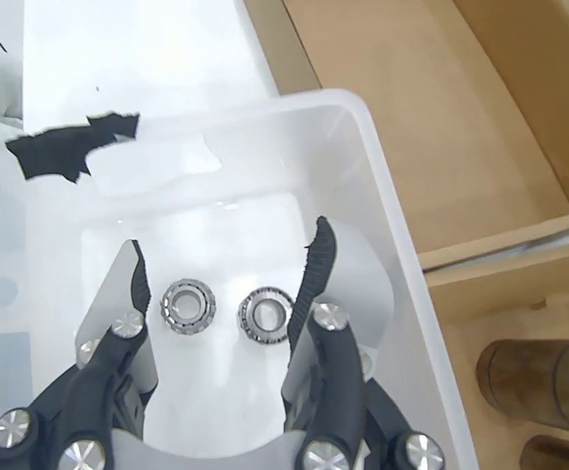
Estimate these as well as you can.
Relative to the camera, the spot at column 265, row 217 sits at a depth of 25 cm.
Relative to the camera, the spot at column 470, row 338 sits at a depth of 24 cm.
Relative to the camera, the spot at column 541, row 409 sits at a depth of 19 cm.
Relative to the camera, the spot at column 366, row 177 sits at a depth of 17 cm.
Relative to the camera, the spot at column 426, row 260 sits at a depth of 18 cm.
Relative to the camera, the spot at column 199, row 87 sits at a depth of 27 cm.
